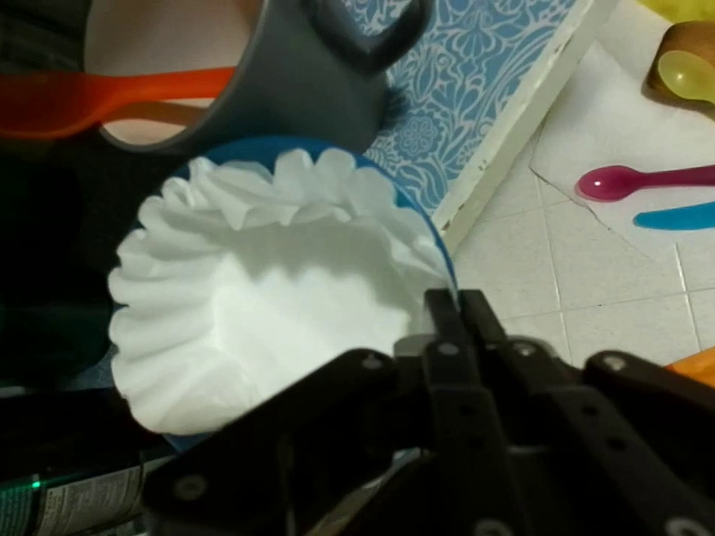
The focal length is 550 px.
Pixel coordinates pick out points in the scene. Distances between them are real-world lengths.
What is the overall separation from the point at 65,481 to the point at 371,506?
0.196 meters

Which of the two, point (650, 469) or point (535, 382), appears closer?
point (650, 469)

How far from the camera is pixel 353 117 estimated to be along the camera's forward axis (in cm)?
23.1

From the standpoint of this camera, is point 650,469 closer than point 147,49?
Yes

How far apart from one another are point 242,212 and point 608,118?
46.4 centimetres

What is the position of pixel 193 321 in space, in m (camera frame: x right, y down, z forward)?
(-0.061, 0.020, 0.203)

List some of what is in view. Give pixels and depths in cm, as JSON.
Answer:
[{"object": "gray mug", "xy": [322, 83], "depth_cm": 20.4}]

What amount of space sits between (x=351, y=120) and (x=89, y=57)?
0.107 m

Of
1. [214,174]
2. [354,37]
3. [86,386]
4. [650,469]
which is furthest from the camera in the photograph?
[86,386]

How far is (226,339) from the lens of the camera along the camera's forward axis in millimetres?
205

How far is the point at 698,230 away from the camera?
48.4 centimetres

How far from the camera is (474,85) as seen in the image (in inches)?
8.88

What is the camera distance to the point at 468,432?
9.1cm

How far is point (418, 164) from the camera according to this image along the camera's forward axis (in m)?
0.237

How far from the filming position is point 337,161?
178 mm

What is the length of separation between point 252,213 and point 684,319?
1.458ft

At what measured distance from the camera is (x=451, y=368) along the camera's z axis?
0.392ft

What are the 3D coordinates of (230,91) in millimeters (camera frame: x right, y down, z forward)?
(-41, -56, 174)
